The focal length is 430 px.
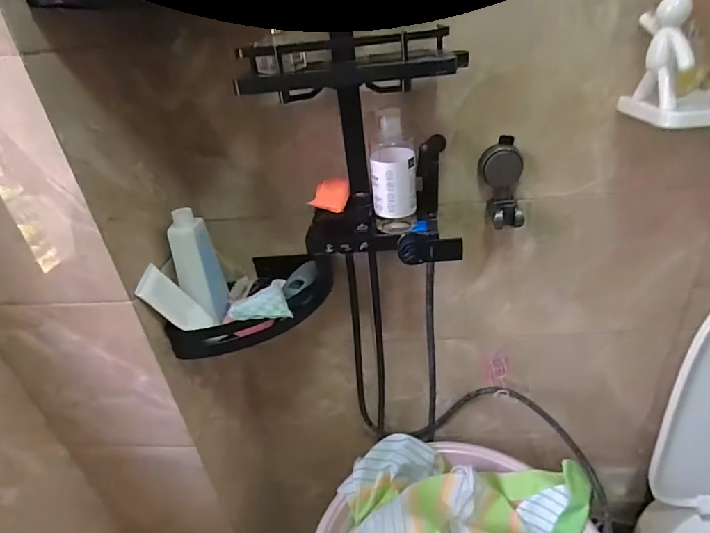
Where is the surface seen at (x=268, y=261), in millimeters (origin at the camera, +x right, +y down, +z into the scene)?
(-174, -11, 876)

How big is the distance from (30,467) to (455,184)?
2.744 feet

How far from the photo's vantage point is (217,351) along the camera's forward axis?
2.269 ft

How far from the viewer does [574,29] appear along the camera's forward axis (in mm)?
602

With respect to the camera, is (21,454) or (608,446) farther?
(608,446)

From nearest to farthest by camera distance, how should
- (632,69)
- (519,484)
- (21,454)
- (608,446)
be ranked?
1. (632,69)
2. (21,454)
3. (519,484)
4. (608,446)

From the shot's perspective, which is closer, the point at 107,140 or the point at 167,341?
the point at 107,140

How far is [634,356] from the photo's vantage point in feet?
3.05

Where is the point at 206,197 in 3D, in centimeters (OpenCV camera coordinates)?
(-26.6, -12.4, 77.5)

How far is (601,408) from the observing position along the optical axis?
954mm

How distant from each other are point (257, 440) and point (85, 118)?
2.560ft

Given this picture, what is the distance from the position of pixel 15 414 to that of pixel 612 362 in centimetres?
114.6

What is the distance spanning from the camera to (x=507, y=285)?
0.82 m

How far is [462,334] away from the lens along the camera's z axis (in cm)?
90.0

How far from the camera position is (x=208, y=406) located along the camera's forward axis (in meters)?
0.80

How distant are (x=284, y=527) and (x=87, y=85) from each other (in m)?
1.10

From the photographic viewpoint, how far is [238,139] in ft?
2.43

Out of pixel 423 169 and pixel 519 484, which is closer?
pixel 423 169

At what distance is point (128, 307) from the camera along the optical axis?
23.59 inches

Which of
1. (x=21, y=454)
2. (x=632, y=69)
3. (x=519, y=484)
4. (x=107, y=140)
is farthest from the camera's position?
(x=519, y=484)

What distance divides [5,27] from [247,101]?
329 millimetres

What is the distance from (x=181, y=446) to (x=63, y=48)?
2.046 ft

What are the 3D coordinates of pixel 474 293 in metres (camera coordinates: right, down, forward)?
(0.232, 0.052, 0.842)
